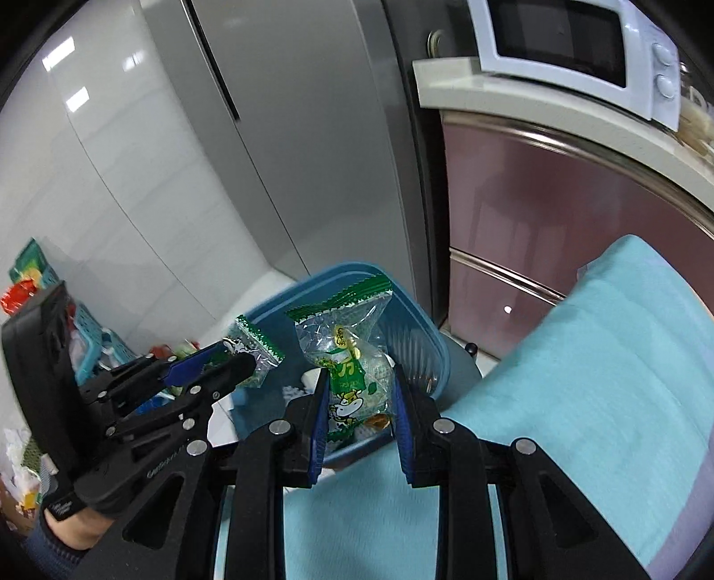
Input: Which object, the teal cloth near [579, 379] or the surface at [357, 178], has more distance to the camera?
Output: The surface at [357, 178]
Input: what is distance between the bin near [415, 312] and the teal cloth near [579, 379]
Measure in millimetres.
Output: 158 millimetres
Input: Roughly how far is the surface at [284, 320] from the surface at [308, 126] in the actual scene? Measure in millimetres.
Output: 433 millimetres
Input: What's the straight distance from the surface at [376, 250] over to the surface at [289, 152]? Measure in millimetres.
Output: 343 millimetres
Input: Now find how far the surface at [357, 178] is from the surface at [290, 177]. Measure in millimetres.
Output: 245 millimetres
Input: camera to the surface at [289, 152] distance pls
Measure in millimetres.
Output: 591 millimetres
